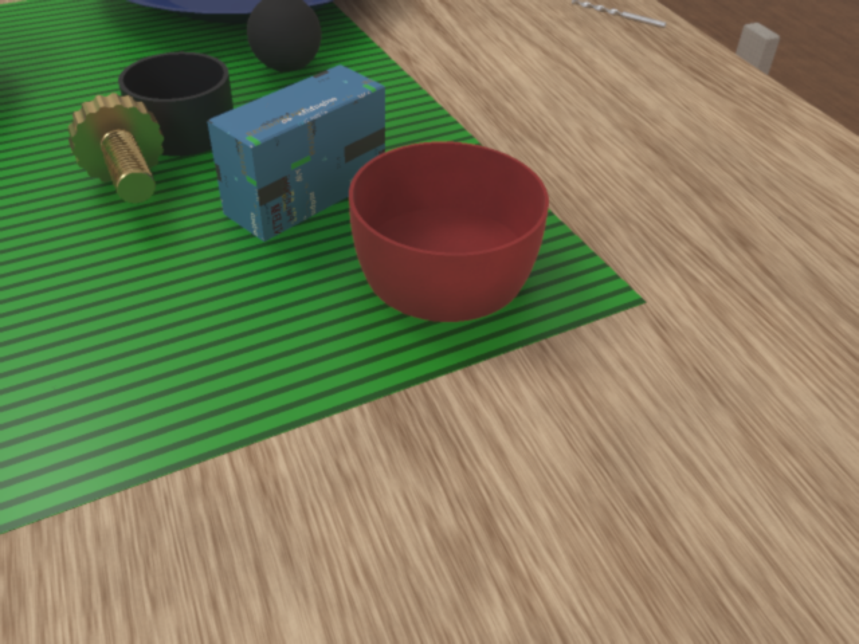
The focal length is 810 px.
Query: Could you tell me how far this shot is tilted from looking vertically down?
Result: 47°
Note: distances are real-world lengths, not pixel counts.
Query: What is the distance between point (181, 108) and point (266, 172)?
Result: 7.9 centimeters
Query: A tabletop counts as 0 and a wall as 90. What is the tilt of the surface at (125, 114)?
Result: 89°
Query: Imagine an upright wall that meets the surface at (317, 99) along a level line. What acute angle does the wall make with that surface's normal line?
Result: 0°
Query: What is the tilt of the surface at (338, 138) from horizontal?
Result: 90°
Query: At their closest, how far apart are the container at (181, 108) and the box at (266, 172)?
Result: 4.7 centimeters
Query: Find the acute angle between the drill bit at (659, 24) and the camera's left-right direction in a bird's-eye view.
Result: 33°
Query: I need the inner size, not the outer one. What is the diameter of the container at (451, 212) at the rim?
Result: 7.2 centimeters
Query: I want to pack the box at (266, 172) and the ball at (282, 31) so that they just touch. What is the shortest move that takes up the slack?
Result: 7.7 centimeters
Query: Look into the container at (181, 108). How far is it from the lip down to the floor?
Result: 2.6 centimeters
